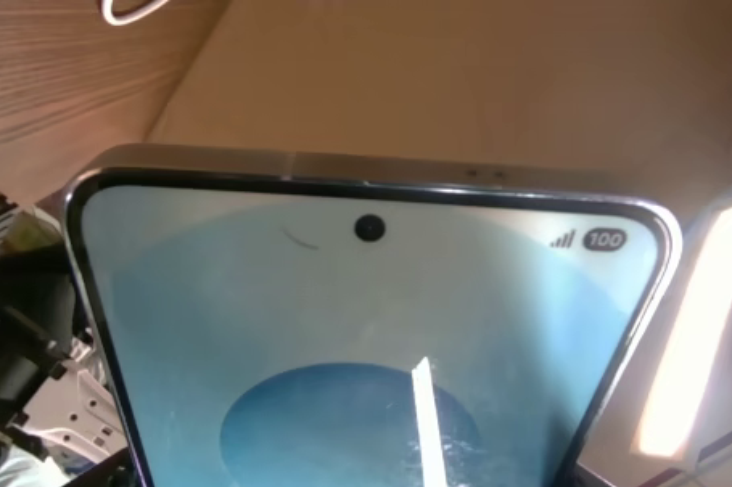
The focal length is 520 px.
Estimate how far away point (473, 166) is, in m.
0.07
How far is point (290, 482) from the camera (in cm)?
9.1
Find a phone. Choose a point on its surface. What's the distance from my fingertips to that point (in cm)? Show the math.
Where the fingertips would meet: pixel (343, 475), depth: about 9.5 cm
Phone: pixel (370, 314), depth: about 7.1 cm
Ahead = object depth - fingertip depth = 7.1 - 9.5 = -2.4 cm
Right of the fingertips: about 0.4 cm
Down from the fingertips: about -3.1 cm
Total distance = sqrt(ahead^2 + right^2 + down^2) = sqrt((-2.4)^2 + 0.4^2 + (-3.1)^2) = 3.9 cm
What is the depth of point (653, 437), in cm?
187.3
